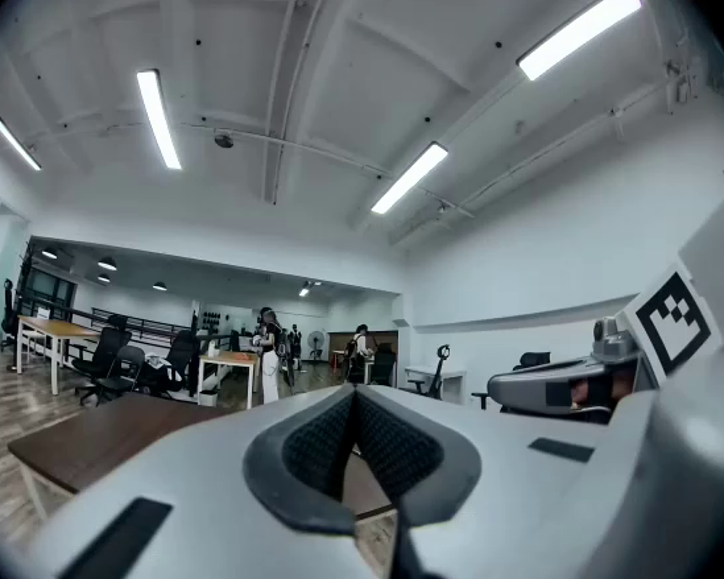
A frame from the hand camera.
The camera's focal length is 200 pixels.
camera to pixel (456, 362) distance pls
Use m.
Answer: 2.8
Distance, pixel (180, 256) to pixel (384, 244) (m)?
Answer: 3.5
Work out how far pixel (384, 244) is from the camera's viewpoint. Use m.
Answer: 3.9
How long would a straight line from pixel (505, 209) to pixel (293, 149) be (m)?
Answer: 2.9
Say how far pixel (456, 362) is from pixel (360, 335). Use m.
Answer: 1.8
